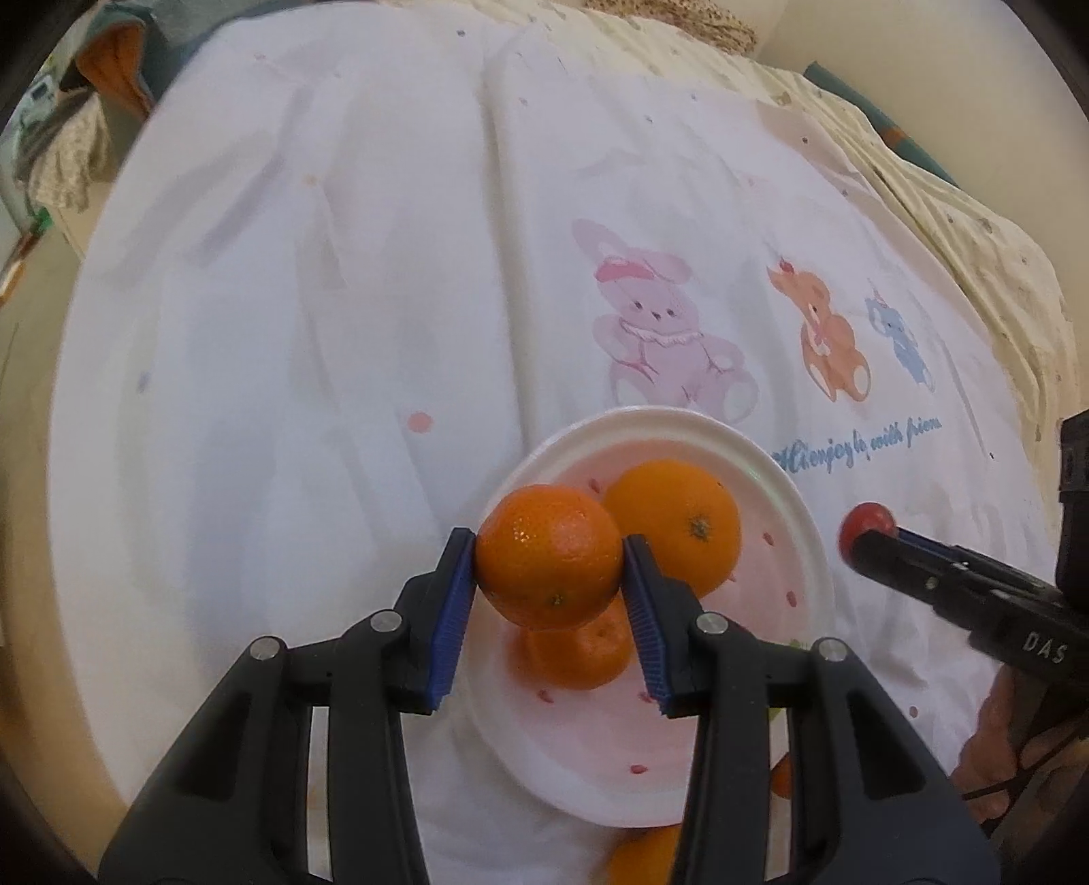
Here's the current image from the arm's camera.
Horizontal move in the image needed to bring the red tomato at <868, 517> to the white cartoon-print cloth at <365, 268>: left.
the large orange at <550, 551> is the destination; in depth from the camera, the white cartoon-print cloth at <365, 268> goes closer
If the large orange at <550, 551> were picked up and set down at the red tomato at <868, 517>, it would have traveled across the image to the right.
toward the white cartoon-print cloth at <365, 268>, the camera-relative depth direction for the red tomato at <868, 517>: farther
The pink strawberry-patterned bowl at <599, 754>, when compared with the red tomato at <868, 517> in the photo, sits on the left.
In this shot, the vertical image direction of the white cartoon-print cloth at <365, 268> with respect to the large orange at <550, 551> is up.
